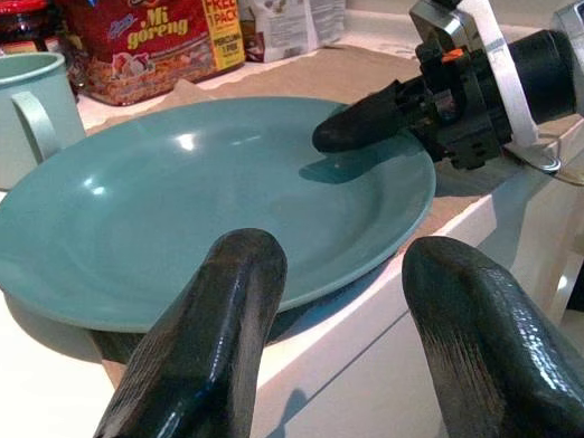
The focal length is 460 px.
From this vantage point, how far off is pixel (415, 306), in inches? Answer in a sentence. The distance from the camera to pixel (415, 306) is 3.9 inches.
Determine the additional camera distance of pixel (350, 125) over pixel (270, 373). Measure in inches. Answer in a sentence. Pixel (350, 125) sits deeper in the scene than pixel (270, 373), by 3.8 inches.
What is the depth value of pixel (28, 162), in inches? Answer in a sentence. Looking through the camera, pixel (28, 162) is about 12.3 inches away.
